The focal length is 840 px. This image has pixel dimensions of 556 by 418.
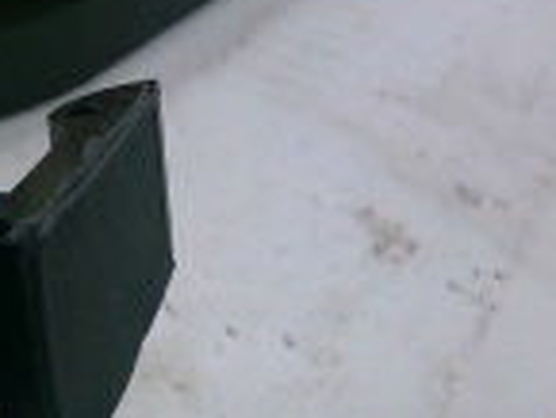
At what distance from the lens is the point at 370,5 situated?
316 mm

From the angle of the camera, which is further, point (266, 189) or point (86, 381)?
point (266, 189)

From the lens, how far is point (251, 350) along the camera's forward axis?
20.3 centimetres

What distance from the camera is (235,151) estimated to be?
253mm

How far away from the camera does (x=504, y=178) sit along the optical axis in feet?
0.815

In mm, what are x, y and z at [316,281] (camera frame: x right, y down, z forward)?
(10, 18, 218)

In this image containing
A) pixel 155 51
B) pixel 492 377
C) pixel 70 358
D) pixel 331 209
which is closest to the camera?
pixel 70 358

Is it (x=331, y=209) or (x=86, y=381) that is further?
(x=331, y=209)

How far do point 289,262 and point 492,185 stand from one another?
6.8 cm

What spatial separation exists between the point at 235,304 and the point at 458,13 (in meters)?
0.164

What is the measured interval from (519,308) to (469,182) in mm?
47

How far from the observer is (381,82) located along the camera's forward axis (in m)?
0.279

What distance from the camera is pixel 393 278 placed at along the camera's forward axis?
0.220m

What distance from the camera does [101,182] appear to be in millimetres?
86

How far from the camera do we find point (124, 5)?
26.8 cm

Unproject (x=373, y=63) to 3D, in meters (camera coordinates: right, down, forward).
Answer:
(0.034, -0.051, 0.288)

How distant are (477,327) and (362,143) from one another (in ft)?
0.243

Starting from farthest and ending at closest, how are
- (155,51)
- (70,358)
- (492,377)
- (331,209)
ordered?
(155,51) > (331,209) > (492,377) > (70,358)

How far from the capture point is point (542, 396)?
195 mm

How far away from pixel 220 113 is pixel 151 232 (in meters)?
0.170

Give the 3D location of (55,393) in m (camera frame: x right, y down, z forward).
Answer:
(-0.020, 0.016, 0.079)

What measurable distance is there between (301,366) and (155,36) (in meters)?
0.141

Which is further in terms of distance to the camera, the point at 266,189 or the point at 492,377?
the point at 266,189
